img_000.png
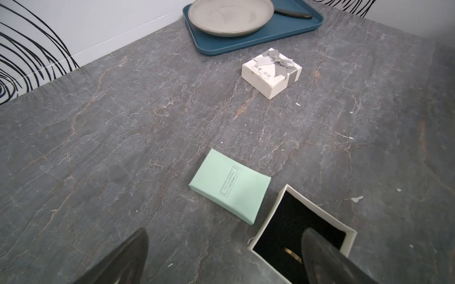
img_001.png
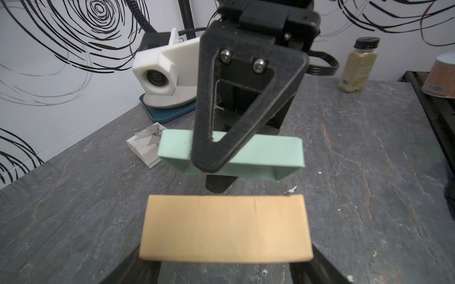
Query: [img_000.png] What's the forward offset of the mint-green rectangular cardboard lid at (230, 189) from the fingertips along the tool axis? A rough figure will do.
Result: 7 centimeters
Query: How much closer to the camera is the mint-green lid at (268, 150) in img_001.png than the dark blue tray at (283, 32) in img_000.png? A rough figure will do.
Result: 26 centimeters
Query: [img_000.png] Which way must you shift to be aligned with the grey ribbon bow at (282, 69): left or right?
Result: Right
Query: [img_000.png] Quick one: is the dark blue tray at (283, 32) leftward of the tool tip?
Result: No
